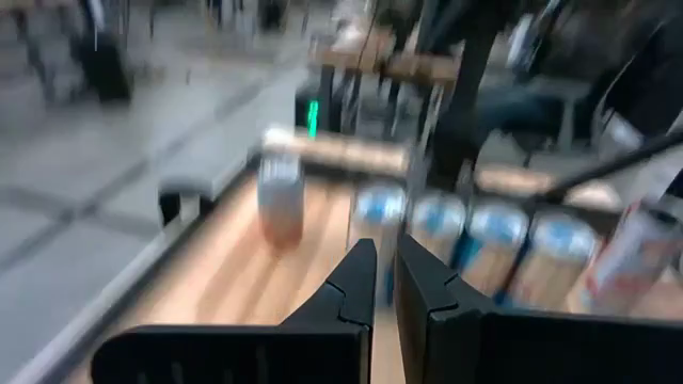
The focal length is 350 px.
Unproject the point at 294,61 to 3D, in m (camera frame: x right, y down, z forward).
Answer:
(-0.657, -1.770, 4.571)

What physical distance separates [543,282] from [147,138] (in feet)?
9.44

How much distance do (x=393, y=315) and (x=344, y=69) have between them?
54.71 inches

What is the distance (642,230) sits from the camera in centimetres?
37.7

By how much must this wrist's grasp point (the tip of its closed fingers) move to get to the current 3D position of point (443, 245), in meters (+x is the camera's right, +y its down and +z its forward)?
(0.077, 0.025, 0.191)

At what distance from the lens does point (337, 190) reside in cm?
65.7

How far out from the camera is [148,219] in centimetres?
183.5

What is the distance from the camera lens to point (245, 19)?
5.20 meters

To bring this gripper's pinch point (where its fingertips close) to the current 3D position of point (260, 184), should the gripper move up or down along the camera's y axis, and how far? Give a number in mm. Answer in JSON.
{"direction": "up", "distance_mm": 34}

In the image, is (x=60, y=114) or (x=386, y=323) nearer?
(x=386, y=323)

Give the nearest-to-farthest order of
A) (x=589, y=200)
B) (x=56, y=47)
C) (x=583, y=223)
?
1. (x=583, y=223)
2. (x=589, y=200)
3. (x=56, y=47)

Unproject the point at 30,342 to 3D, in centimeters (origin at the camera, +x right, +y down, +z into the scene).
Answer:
(-112.7, 53.3, 123.4)

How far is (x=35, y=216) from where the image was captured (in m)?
1.79

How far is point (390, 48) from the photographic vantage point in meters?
1.64

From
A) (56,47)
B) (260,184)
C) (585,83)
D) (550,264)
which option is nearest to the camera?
(550,264)

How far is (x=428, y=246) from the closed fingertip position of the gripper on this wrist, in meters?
0.21

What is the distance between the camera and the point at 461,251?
318mm

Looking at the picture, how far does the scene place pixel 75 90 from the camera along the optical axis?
124.94 inches

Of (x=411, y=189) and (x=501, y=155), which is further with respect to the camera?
(x=501, y=155)

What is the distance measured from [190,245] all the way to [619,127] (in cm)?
389.7

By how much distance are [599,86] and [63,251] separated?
102.49 inches

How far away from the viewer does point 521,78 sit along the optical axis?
1623 mm

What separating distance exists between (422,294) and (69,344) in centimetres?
44.0

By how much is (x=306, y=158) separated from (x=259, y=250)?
0.883ft

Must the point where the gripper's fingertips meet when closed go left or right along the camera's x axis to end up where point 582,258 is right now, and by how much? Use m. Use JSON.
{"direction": "right", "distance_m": 0.187}

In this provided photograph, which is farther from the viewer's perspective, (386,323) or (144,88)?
(144,88)

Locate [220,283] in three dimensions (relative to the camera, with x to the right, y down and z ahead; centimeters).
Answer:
(-16.3, 11.7, 45.5)
